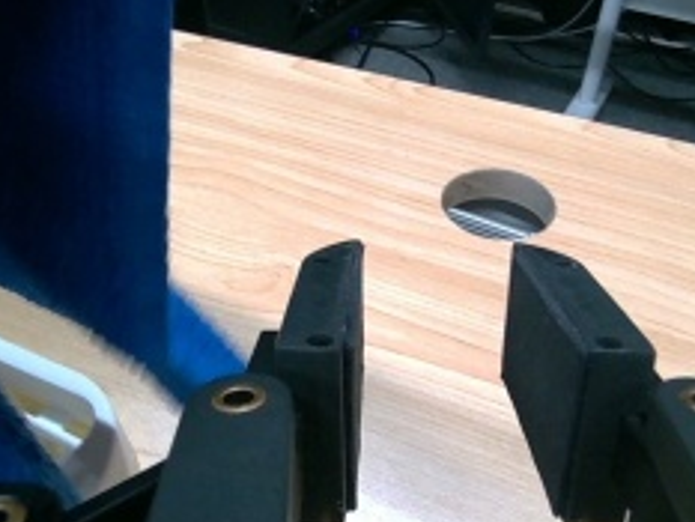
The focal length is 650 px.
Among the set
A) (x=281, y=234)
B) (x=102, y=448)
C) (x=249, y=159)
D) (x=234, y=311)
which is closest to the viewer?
(x=102, y=448)

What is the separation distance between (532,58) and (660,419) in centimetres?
181.6

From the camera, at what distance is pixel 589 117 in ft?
4.750

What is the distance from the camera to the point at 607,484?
0.255 feet

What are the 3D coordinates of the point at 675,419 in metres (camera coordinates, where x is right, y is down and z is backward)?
(0.034, 0.016, -0.064)

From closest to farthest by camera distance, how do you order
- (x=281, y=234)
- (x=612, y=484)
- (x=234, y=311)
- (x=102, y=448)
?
(x=612, y=484)
(x=102, y=448)
(x=234, y=311)
(x=281, y=234)

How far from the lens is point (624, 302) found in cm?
23.8

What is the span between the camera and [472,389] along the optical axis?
8.38 inches

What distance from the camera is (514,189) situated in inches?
11.65

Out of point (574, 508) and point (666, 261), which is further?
point (666, 261)

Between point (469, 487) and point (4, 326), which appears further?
point (4, 326)

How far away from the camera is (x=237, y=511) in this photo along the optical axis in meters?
0.056

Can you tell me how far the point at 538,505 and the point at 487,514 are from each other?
15 mm

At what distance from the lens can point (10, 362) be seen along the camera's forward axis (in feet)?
0.642

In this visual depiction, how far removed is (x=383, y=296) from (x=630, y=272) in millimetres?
98

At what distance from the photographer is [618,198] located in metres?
0.283

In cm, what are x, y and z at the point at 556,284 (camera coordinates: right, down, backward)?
(3.0, 0.3, -9.0)

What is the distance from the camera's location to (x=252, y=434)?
65mm

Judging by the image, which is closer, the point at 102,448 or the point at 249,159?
the point at 102,448

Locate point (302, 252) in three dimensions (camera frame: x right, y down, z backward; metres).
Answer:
(-0.018, -0.003, -0.264)

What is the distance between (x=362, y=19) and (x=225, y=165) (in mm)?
1572

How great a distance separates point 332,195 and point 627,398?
0.225 m

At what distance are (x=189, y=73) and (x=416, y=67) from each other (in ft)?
4.620
